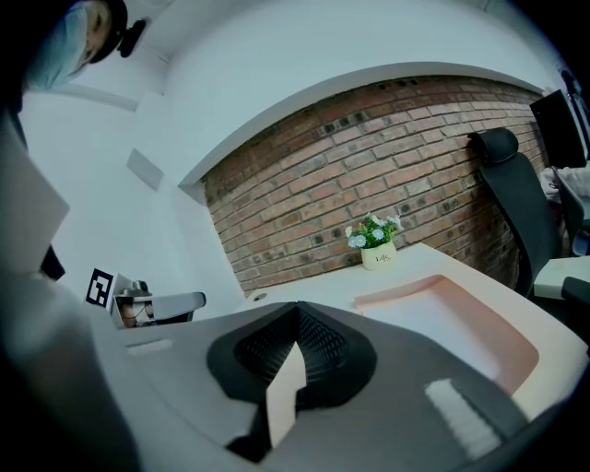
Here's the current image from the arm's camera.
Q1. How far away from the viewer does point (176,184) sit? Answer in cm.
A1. 56.2 centimeters

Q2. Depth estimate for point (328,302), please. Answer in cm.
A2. 37.4 centimeters

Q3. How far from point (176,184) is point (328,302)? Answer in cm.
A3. 86.1 centimeters

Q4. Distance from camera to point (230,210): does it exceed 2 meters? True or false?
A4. false

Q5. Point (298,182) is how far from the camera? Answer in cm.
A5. 55.2 centimeters

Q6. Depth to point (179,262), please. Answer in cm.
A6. 48.9 centimeters

